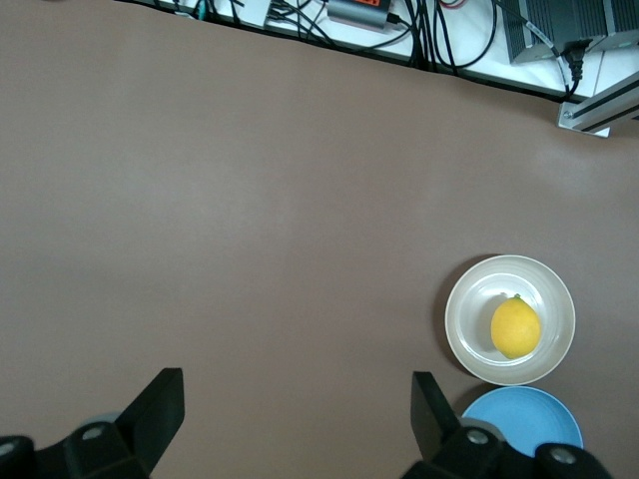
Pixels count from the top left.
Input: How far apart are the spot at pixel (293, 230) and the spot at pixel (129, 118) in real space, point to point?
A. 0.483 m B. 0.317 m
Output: B
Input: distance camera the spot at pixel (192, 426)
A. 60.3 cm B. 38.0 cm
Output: A
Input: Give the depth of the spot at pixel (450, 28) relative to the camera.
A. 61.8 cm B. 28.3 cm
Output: A
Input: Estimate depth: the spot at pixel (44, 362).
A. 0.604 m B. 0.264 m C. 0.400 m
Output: A
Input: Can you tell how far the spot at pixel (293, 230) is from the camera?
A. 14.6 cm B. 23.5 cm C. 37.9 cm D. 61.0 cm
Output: D
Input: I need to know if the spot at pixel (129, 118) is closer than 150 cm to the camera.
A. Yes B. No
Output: A
